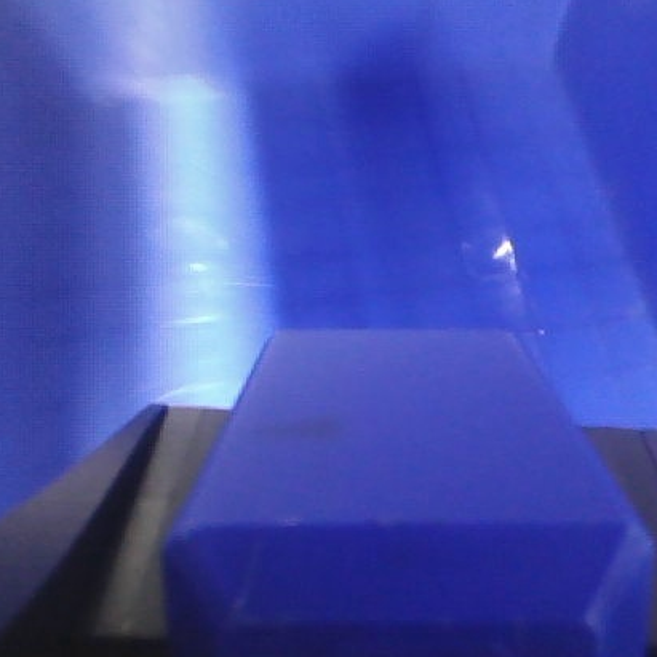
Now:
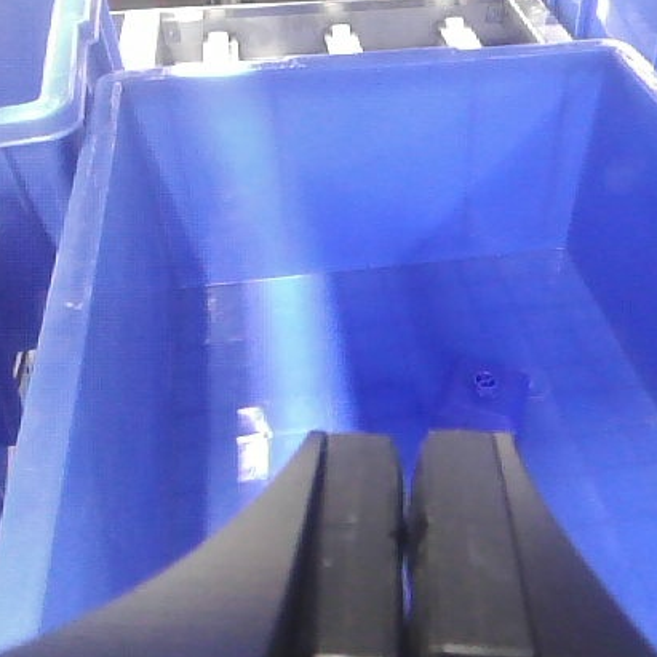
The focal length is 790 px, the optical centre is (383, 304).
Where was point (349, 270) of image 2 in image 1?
[276, 85]
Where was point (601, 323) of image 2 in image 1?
[588, 170]
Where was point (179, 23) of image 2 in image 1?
out of view
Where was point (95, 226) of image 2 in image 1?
out of view
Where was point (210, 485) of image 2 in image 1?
[92, 398]
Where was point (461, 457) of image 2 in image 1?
moved
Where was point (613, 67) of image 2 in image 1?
out of view
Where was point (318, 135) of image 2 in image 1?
out of view
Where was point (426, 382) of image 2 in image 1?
[364, 252]
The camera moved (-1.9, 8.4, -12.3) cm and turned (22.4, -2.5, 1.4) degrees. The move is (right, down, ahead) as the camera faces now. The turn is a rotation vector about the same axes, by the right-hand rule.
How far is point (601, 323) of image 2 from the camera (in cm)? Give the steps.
In image 1: (588, 170)
Lens distortion: small
Corrected for the turn = (588, 170) rotated by (-22.4, 2.5, -1.4) degrees = (628, 478)
Shift in y = 478 - 323 = 155 px
Pixels from centre = 478 - 304 = 174 px
Depth = (focal length · move down - pixels from centre · move ahead) / shift = (790 · 8.4 - 174 · (-12.3)) / 155 = (6636 - (-2140.2)) / 155 = 8776.2 / 155 = 56.6 cm
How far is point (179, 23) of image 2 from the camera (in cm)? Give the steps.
In image 1: out of view, so can't triangulate
Depth ≈ 96.5 cm
